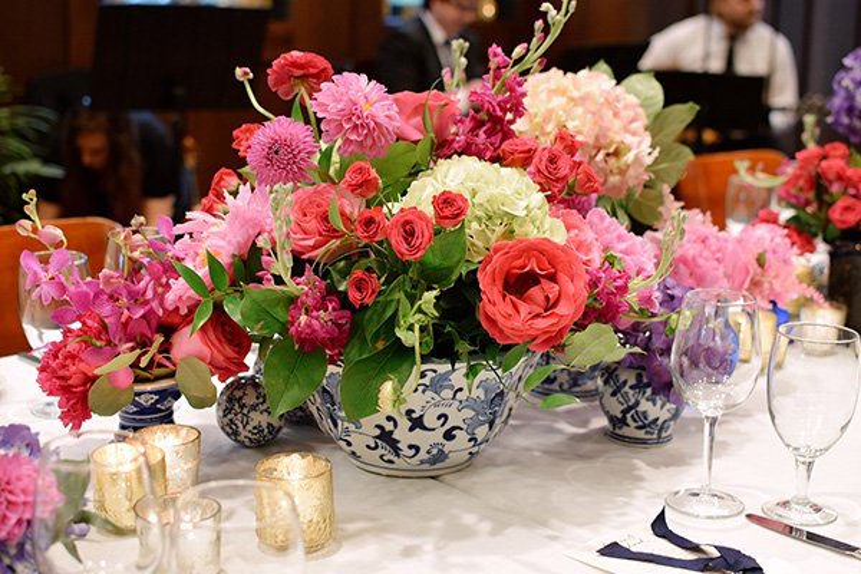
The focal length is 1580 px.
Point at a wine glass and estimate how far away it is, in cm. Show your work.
Position in the image: (715, 378)
Opposite edges: (703, 515), (721, 289)
Span in pixels = sqrt((721 - 703)**2 + (515 - 289)**2) = 227 px
True span ~ 21.5 cm
Distance = focal length * true span / span in pixels = 1580 * 21.5 / 227 = 149.6 cm
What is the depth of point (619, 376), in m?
1.66
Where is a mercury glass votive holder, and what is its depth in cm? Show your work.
Position in the image: (304, 492)
Opposite edges: (284, 454), (329, 538)
Span in pixels = sqrt((329 - 284)**2 + (538 - 454)**2) = 95 px
True span ~ 8.5 cm
Distance = focal length * true span / span in pixels = 1580 * 8.5 / 95 = 141.4 cm
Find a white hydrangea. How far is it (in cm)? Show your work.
Position in the image: (488, 203)
Opposite edges: (416, 178), (564, 230)
Span in pixels = sqrt((564 - 416)**2 + (230 - 178)**2) = 157 px
True span ~ 14.4 cm
Distance = focal length * true span / span in pixels = 1580 * 14.4 / 157 = 144.9 cm
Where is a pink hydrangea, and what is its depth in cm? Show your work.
Position in the image: (591, 124)
Opposite edges: (530, 76), (649, 174)
Span in pixels = sqrt((649 - 530)**2 + (174 - 76)**2) = 154 px
True span ~ 17.1 cm
Distance = focal length * true span / span in pixels = 1580 * 17.1 / 154 = 175.4 cm
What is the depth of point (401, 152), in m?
1.53
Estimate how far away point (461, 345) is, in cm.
145.6
